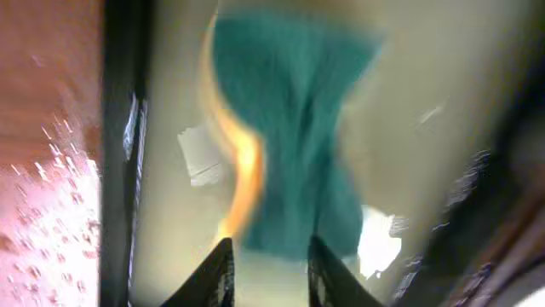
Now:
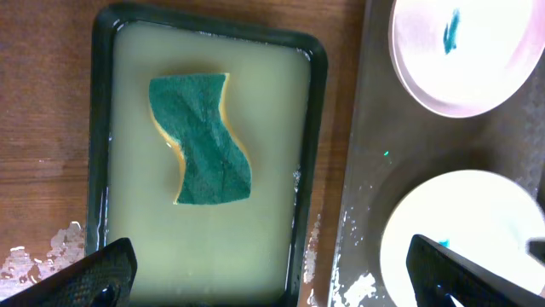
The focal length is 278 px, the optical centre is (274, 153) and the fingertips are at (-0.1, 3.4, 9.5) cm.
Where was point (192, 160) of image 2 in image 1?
[278, 193]
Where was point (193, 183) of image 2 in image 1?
[271, 228]
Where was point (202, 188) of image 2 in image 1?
[283, 235]
